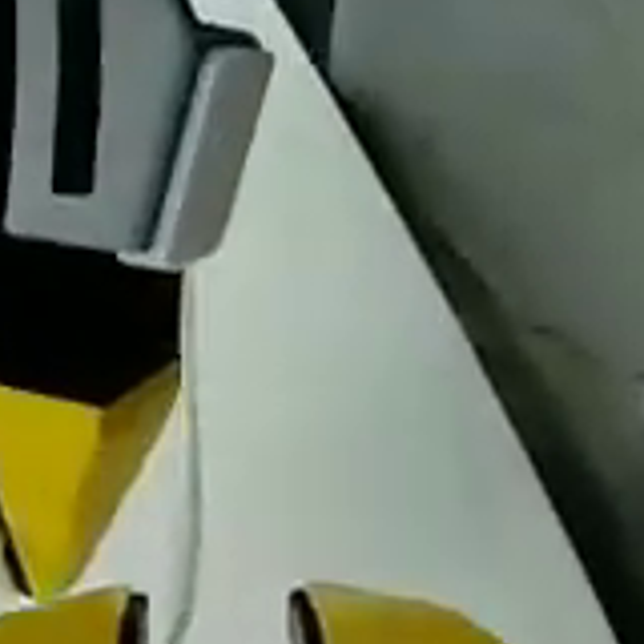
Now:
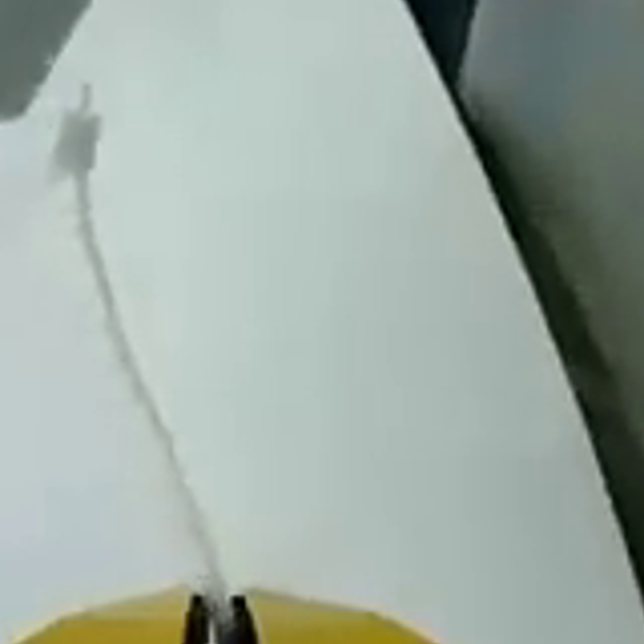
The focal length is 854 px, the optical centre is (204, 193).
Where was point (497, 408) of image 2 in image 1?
[403, 367]
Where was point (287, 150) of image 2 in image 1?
hidden
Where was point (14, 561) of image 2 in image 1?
out of view
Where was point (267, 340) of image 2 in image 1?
hidden
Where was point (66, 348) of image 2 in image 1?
out of view
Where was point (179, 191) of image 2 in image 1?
hidden
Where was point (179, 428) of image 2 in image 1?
hidden
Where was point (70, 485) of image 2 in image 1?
out of view
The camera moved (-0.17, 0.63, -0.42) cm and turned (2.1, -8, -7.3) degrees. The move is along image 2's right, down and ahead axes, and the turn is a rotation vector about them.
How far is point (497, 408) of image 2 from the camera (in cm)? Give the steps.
In image 1: (403, 367)
Lens distortion: too large to triangulate
Estimated depth: about 25.8 cm
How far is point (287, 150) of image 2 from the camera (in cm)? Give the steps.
In image 1: hidden, so can't triangulate
Estimated depth: about 37.2 cm
